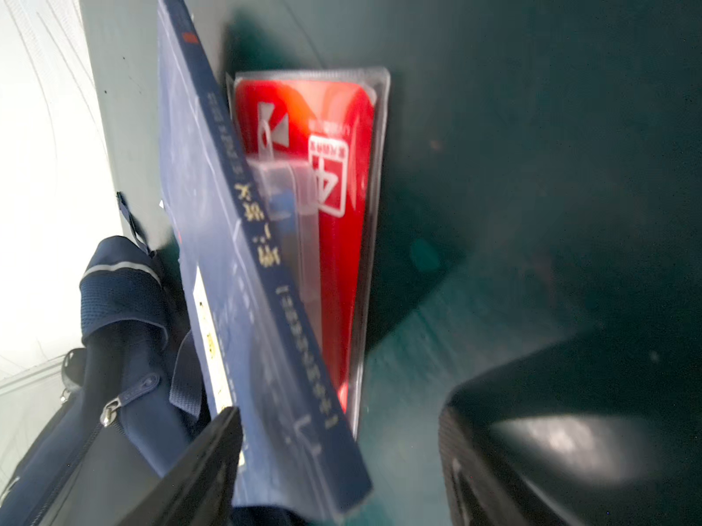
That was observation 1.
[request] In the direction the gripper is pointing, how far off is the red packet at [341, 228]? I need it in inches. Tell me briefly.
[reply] About 1.4 inches, forward only.
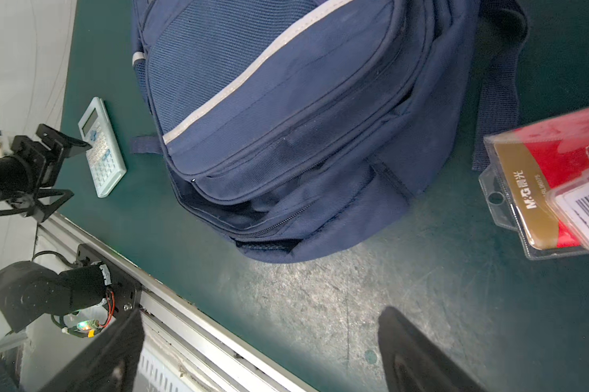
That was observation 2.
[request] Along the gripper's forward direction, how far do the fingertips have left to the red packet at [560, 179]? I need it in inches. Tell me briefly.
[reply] Close to 3.7 inches.
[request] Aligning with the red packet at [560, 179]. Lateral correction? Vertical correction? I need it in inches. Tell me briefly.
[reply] Needs 8.1 inches right and 0.1 inches up to point at the red packet at [560, 179].
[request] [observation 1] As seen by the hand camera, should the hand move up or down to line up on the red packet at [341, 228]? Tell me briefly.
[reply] In the picture, up.
